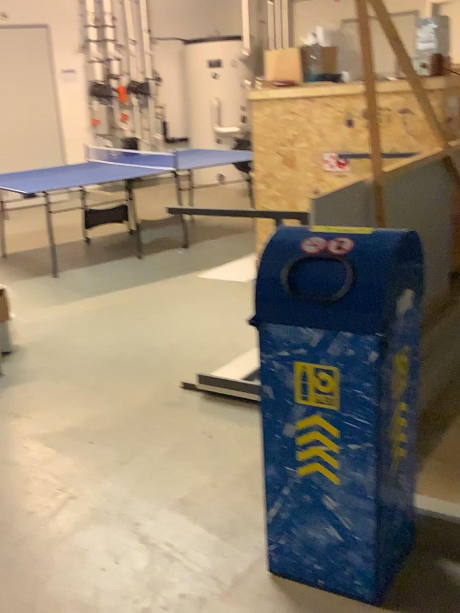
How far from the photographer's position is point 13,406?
382cm

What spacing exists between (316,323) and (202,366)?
2.17m

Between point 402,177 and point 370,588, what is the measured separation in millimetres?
2713

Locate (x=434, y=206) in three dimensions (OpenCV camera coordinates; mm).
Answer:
(1161, -567, 4405)

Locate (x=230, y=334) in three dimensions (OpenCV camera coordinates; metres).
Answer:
(0.01, 0.17, 4.54)

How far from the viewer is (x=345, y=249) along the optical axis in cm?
202

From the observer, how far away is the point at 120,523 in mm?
2711

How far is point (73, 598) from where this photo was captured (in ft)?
7.60

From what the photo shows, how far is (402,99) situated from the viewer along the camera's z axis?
5.08 m

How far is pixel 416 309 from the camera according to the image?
2.04 metres

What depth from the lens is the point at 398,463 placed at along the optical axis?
7.08ft

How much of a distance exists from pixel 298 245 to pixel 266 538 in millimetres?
940

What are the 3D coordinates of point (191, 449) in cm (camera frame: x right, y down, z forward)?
(-17, 62, 326)

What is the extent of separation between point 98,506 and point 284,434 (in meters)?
0.99

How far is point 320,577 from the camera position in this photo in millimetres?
2287

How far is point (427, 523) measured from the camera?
2438mm
